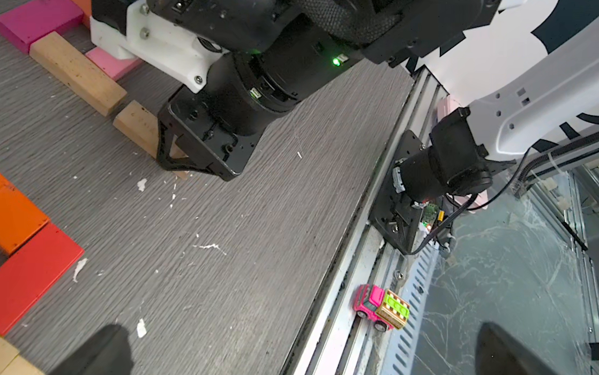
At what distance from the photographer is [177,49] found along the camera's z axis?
0.773ft

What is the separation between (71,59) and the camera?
0.954 ft

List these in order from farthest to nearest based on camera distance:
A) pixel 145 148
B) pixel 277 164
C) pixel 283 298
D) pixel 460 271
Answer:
1. pixel 460 271
2. pixel 277 164
3. pixel 283 298
4. pixel 145 148

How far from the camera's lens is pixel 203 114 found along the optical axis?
0.246m

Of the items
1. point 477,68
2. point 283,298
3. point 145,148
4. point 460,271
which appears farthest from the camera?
point 477,68

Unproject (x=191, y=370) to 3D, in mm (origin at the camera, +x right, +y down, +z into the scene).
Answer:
(-82, 127, 288)

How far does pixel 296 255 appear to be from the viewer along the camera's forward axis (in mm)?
381

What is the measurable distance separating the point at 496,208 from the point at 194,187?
1.859 feet

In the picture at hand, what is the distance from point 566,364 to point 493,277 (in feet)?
0.595

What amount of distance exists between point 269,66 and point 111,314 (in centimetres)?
20.1

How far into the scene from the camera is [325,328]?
1.235 feet

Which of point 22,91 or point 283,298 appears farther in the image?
point 283,298

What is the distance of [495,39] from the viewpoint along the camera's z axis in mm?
641

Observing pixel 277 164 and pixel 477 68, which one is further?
pixel 477 68

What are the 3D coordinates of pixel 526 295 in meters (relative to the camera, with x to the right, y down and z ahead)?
(0.373, 0.161, 0.621)

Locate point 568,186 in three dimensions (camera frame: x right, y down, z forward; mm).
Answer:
(702, -7, 957)

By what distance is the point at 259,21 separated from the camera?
0.165 metres

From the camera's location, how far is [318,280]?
0.387m

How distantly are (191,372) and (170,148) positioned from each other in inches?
6.47

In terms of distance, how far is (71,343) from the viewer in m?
0.249

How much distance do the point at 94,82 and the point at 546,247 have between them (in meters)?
0.813

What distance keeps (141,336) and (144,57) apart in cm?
18.8

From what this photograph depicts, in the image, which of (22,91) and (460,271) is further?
(460,271)
